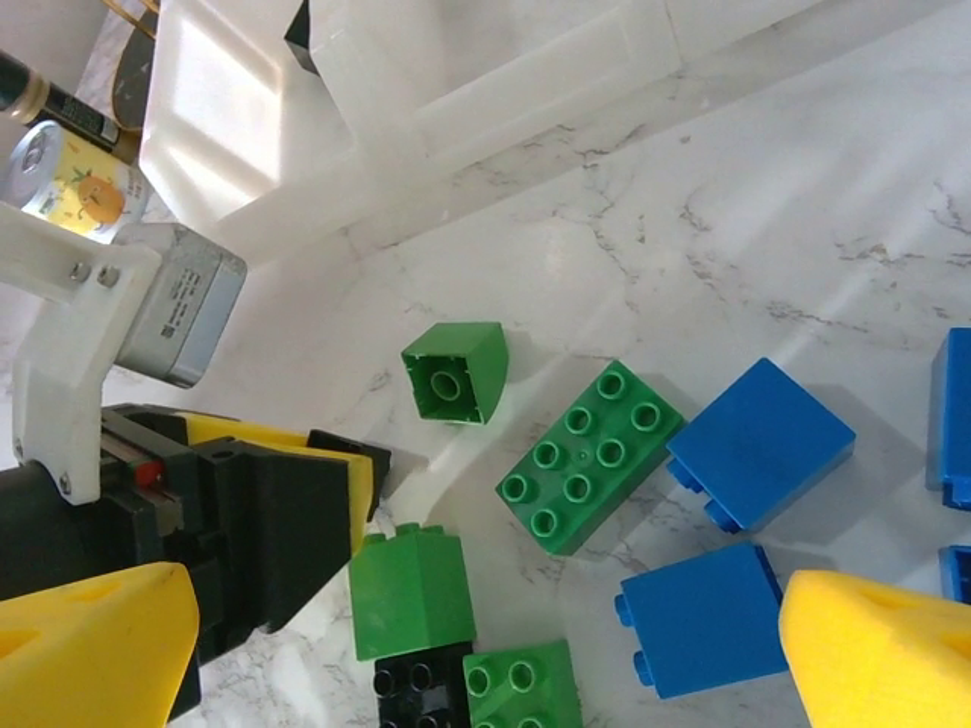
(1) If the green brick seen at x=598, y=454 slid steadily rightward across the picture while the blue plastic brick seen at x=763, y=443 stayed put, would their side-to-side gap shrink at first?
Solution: Yes
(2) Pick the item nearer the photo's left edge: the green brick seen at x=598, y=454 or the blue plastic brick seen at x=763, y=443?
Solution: The green brick
